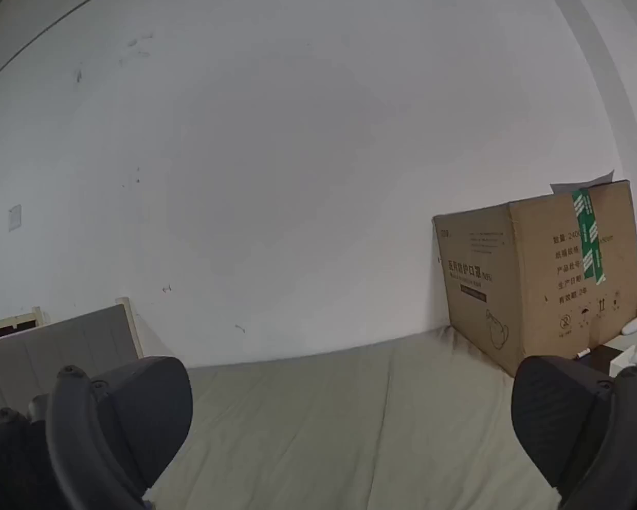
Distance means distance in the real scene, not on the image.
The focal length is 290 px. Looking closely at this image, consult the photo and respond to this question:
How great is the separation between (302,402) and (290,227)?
2.302 ft

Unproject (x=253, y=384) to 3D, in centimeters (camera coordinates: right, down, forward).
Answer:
(-24.8, 48.5, 102.2)

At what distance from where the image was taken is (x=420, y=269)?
1219 millimetres

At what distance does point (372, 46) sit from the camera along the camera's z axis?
1.174 m

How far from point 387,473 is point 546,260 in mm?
622

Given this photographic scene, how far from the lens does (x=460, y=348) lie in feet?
3.114

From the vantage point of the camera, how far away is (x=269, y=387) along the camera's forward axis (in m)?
0.978

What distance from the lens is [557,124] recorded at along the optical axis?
1118mm

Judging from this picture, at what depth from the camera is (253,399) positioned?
902 millimetres

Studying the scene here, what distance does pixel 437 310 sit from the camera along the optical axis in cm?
122.2

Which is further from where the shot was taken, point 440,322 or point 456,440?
point 440,322

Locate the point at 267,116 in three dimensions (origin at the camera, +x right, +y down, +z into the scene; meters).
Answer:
(-0.244, -0.624, 1.222)

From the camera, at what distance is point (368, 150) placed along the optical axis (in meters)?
1.205

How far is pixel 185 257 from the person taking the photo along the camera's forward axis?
49.95 inches

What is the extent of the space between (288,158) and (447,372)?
1040 mm

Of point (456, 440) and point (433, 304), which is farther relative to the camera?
point (433, 304)

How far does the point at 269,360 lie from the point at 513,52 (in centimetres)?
207.0

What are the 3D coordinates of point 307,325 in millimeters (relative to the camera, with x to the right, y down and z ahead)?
(-50, 309, 1257)

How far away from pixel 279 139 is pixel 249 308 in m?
0.756

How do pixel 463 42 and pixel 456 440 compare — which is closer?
pixel 456 440

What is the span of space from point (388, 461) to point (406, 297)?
802mm
